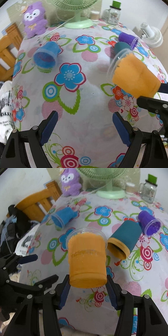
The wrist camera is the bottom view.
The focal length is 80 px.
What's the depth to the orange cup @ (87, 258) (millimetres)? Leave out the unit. 97
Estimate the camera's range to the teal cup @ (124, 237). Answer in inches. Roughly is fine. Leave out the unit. 6
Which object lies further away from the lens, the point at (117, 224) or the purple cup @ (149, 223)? point at (117, 224)
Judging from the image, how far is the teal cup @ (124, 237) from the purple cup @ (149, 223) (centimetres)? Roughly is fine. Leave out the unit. 11
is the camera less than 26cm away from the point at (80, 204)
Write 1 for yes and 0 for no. 0
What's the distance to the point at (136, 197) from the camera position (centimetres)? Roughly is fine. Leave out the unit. 31
